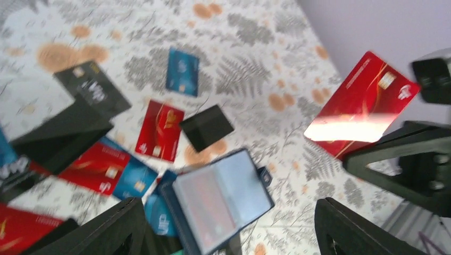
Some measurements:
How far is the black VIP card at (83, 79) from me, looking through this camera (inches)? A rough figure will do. around 12 inches
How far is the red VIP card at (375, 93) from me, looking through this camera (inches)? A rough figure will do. around 7 inches
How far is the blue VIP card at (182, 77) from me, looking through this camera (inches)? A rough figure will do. around 15 inches
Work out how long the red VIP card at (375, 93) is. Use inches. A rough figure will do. around 3 inches
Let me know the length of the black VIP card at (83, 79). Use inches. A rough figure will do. around 3 inches
